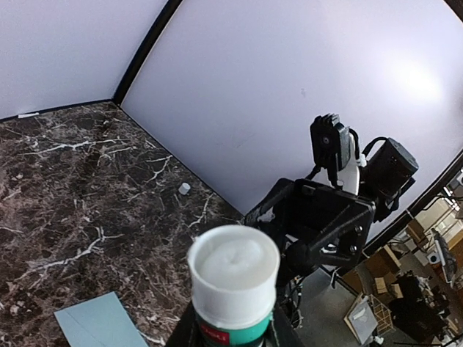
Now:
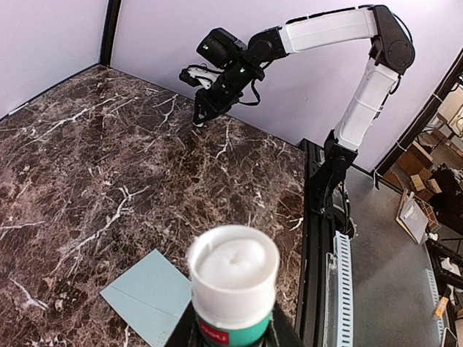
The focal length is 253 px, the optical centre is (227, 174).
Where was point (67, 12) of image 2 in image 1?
[101, 44]
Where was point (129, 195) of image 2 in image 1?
[103, 237]
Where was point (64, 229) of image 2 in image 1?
[38, 246]
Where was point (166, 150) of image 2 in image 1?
[146, 206]
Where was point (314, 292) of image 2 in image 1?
out of view
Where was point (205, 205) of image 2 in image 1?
[167, 267]
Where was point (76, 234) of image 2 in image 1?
[47, 254]
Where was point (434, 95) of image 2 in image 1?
[406, 210]
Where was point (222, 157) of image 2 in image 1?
[195, 227]
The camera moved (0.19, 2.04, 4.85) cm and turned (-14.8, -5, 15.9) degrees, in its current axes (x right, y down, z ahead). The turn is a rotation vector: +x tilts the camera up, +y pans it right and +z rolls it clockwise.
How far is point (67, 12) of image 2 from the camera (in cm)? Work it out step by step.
Same point in image 1: (101, 44)
Lens distortion: too large to triangulate
Estimated depth ≈ 47.1 cm
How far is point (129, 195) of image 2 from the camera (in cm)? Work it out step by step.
Same point in image 1: (103, 237)
Lens distortion: too large to triangulate
Estimated depth ≈ 41.0 cm
